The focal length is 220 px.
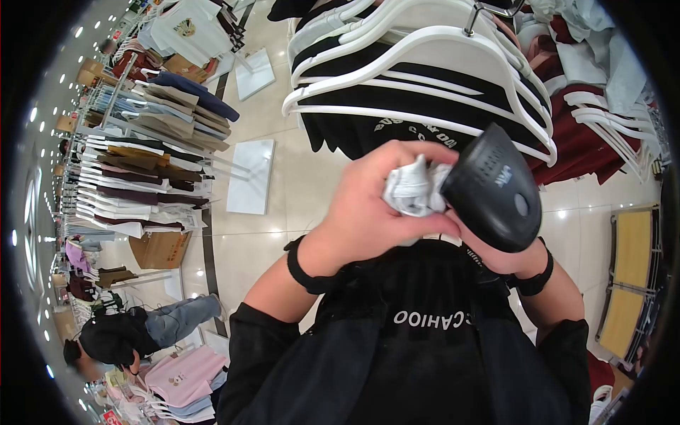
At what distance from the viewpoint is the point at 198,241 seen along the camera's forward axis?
5.335 feet

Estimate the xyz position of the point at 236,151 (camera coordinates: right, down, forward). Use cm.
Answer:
(-87.1, -53.5, 153.1)

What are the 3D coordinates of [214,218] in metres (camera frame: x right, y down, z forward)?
(-1.081, -0.002, 1.575)

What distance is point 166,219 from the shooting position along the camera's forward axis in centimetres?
68.7

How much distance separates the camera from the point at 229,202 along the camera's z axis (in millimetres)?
1531

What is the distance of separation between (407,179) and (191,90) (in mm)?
1042

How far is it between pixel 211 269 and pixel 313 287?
5.834ft

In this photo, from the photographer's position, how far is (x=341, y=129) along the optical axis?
428 millimetres

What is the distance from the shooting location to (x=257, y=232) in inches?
58.54

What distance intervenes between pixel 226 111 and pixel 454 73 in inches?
47.00

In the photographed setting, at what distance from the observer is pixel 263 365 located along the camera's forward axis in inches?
7.85

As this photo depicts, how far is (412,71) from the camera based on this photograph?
21.1cm

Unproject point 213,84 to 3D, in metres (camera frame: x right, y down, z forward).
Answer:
(-1.416, -1.438, 1.697)

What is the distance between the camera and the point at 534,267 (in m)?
0.170

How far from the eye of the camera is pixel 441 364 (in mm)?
160
